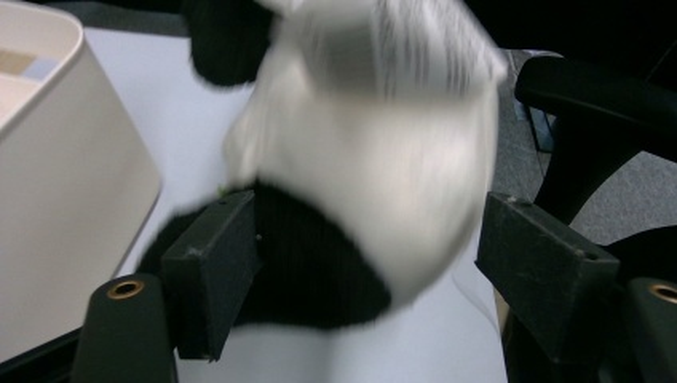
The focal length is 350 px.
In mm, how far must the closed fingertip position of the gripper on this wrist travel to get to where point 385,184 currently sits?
19

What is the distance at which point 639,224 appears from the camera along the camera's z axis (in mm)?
1151

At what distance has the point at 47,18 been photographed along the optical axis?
0.207 m

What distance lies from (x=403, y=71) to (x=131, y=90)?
0.370 metres

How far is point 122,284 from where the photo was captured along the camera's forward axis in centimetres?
6.6

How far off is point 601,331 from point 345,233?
8.0 centimetres

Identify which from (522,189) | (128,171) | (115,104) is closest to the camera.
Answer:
(115,104)

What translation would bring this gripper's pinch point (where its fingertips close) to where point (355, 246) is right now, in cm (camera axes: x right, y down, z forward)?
(-0.3, 1.3, 1.8)

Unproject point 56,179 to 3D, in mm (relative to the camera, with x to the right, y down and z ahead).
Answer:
(-158, -7, 193)

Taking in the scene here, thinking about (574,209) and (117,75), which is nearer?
(117,75)

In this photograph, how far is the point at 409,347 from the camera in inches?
10.00

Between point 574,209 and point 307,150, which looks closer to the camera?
point 307,150

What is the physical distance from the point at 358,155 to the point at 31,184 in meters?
0.174

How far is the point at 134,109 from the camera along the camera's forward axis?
366 millimetres

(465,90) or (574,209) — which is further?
(574,209)

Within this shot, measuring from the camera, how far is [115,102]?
232mm

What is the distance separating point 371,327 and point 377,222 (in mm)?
158

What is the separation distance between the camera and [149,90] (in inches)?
15.09

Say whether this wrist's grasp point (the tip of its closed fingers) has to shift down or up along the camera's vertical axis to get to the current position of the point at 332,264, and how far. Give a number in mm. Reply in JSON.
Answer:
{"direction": "down", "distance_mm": 20}

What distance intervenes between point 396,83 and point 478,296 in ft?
0.716

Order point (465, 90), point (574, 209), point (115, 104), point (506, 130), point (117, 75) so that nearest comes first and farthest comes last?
1. point (465, 90)
2. point (115, 104)
3. point (117, 75)
4. point (574, 209)
5. point (506, 130)

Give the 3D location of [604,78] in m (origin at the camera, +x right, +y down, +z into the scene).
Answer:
(0.291, -0.124, 0.376)

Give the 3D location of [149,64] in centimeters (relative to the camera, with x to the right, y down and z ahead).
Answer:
(-22.4, -15.0, 40.7)

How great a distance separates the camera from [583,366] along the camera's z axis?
73 millimetres

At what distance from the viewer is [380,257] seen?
0.131 m

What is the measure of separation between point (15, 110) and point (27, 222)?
5.8 cm

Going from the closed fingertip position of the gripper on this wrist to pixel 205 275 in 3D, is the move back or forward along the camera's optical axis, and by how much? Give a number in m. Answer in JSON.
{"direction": "back", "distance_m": 0.045}
